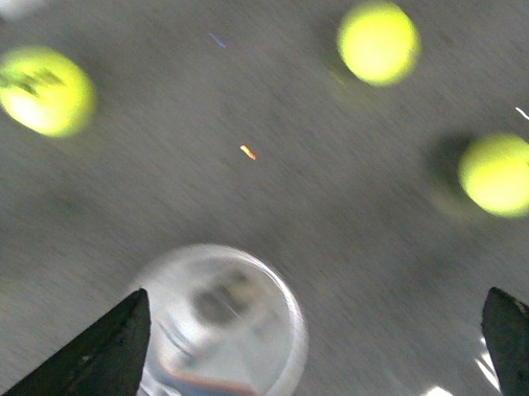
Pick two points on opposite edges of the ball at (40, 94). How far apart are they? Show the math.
Physical span ~ 6.7 cm
Opposite edges: (21, 124), (65, 58)
Span in the image = sqrt((65 - 21)**2 + (124 - 58)**2) = 79 px
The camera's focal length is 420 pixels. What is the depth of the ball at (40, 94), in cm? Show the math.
Depth = focal length * physical span / span in the image = 420 * 6.7 / 79 = 35.6 cm
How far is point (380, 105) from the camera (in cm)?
41.6
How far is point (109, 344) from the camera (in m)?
0.079
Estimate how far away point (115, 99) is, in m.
0.398
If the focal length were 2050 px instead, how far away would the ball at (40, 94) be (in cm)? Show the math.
Depth = focal length * physical span / span in the image = 2050 * 6.7 / 79 = 173.9 cm
